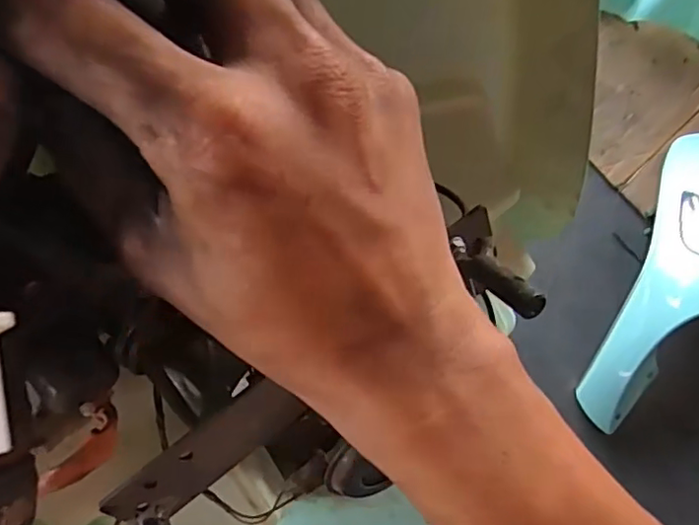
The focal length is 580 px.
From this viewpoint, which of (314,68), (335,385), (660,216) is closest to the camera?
(314,68)

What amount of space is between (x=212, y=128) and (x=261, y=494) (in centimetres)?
25.5

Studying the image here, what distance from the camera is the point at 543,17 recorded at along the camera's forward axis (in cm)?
30.0

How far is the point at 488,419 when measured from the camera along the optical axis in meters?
0.159

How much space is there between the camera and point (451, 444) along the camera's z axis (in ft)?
0.507

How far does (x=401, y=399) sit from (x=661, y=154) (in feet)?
4.040

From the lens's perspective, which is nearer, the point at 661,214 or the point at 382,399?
the point at 382,399

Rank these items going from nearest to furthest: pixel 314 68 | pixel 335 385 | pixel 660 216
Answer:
pixel 314 68 < pixel 335 385 < pixel 660 216

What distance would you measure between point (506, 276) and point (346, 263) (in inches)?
5.51

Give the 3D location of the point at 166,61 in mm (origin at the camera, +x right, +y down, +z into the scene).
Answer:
(-36, -38, 119)

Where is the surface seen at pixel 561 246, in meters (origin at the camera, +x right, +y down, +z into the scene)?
(0.415, -0.028, 1.144)

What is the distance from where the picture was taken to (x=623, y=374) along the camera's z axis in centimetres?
103.6

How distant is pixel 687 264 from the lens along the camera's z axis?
40.11 inches

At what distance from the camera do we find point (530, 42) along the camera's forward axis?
1.035ft

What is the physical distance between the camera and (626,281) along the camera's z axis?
3.516ft

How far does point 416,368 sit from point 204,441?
135 mm

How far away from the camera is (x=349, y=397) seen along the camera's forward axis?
0.153 metres

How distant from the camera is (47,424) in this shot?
0.841 ft

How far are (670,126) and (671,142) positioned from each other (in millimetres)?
52

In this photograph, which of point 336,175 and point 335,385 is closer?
point 336,175

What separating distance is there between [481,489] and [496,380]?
31 mm

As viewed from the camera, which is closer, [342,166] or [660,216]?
[342,166]

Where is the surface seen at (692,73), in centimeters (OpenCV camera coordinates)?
(68.8, -37.3, 120.5)
